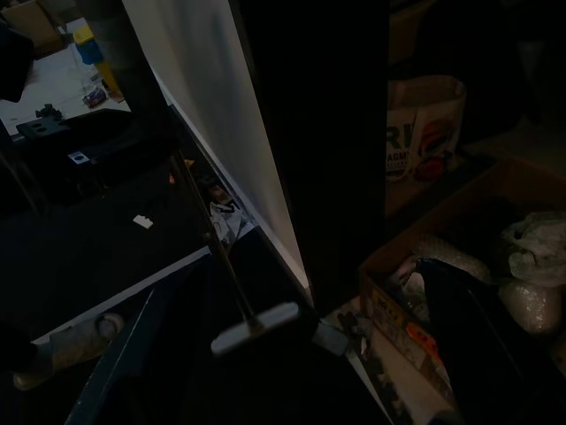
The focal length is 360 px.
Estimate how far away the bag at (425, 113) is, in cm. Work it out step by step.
Real span ≈ 25.9 cm
Endpoints: (423, 181), (427, 76)
Span in pixels = √((427 − 423)² + (181 − 76)²) = 105 px
Depth = focal length × real span ÷ span in pixels = 360 × 25.9 ÷ 105 = 88.8 cm
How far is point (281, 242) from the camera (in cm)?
80.2
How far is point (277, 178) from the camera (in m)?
0.537
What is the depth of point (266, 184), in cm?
64.0
